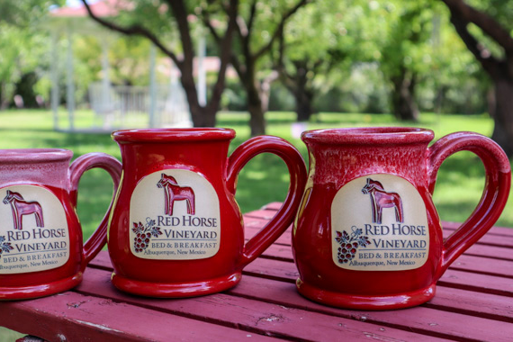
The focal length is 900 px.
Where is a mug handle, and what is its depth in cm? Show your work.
Location: (489, 196)
Edge pixels: (440, 275), (476, 133)
Span in the image = √((476 − 440)² + (275 − 133)²) = 146 px
Real span ≈ 9.2 cm
Depth = focal length × real span / span in the image = 900 × 9.2 / 146 = 56.7 cm
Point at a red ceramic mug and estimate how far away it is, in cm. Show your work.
Location: (384, 214)
Edge pixels: (298, 279), (489, 139)
Span in the image = √((489 − 298)² + (279 − 139)²) = 237 px
Real span ≈ 14.1 cm
Depth = focal length × real span / span in the image = 900 × 14.1 / 237 = 53.5 cm
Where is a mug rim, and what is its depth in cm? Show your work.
Location: (369, 135)
Edge pixels: (301, 136), (434, 135)
Span in the image = √((434 − 301)² + (136 − 135)²) = 133 px
Real span ≈ 7.9 cm
Depth = focal length × real span / span in the image = 900 × 7.9 / 133 = 53.5 cm
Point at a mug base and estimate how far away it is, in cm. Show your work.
Location: (366, 300)
Edge pixels: (298, 289), (431, 298)
Span in the image = √((431 − 298)² + (298 − 289)²) = 133 px
Real span ≈ 8.0 cm
Depth = focal length × real span / span in the image = 900 × 8.0 / 133 = 54.1 cm
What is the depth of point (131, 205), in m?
0.551
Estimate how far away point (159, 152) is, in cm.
55.0
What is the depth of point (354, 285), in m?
0.535
